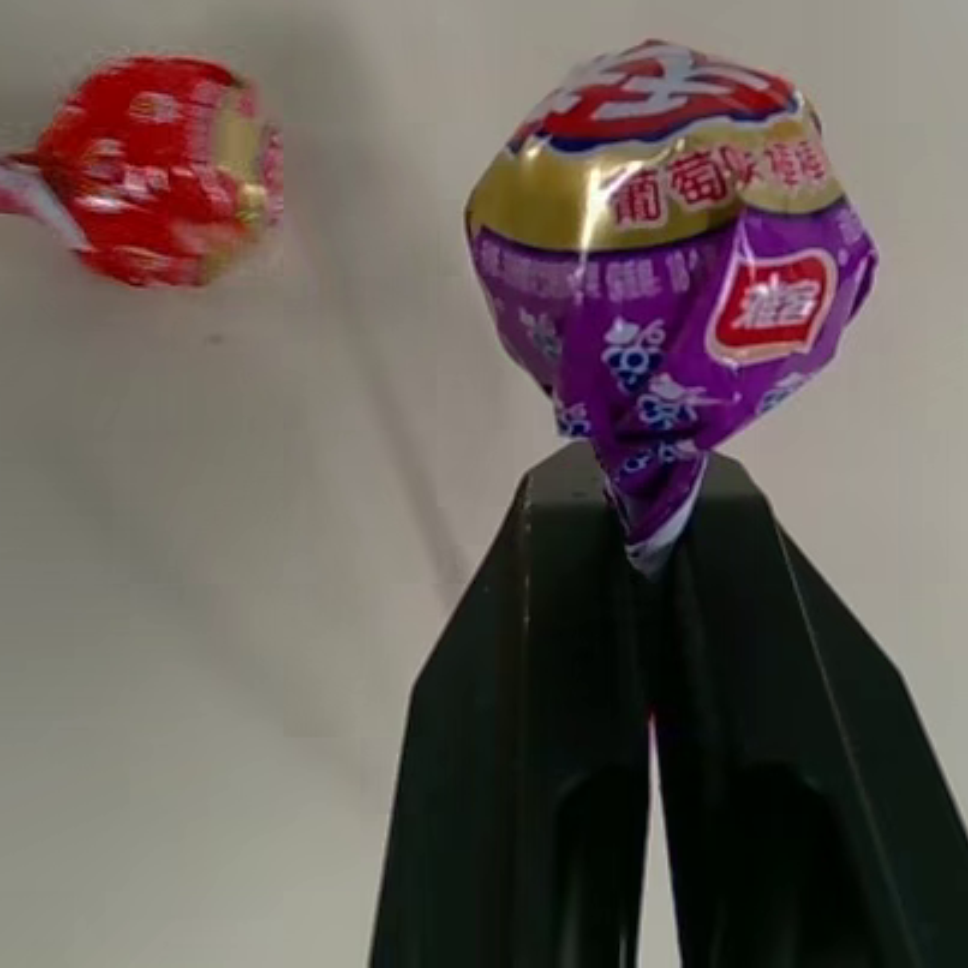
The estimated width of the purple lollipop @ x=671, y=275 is 2.8 cm.
